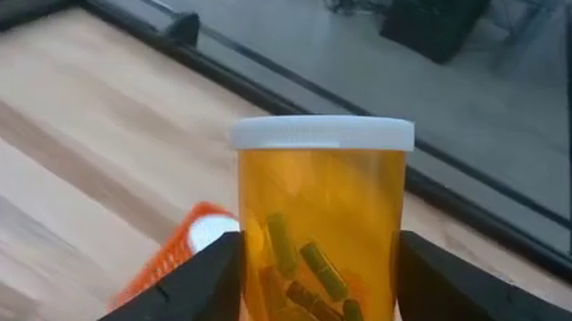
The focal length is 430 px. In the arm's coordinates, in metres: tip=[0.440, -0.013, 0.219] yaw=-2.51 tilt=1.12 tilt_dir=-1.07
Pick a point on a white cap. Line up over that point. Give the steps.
White cap: pixel (357, 132)
Going straight down, the gripper lands at: (319, 247)
Error right in the image ~ -0.004 m
Error up in the image ~ 0.005 m
Image right, in the arm's axes = (cos(yaw), sin(yaw)) = (cos(-2.51), sin(-2.51)) = (-0.807, -0.590)
Image up, in the arm's axes = (-sin(yaw), cos(yaw)) = (0.590, -0.807)
Move = error right * image right + error up * image up = -0.004 * (-0.807, -0.590) + 0.005 * (0.590, -0.807) = (0.006, -0.002) m
New position = tip + move = (0.440, -0.013) + (0.006, -0.002) = (0.446, -0.015) m
Length of the move = sqrt(0.006**2 + (-0.002)**2) = 0.006 m
Already lined up (within 0.02 m)? 0.006 < 0.02, so yes
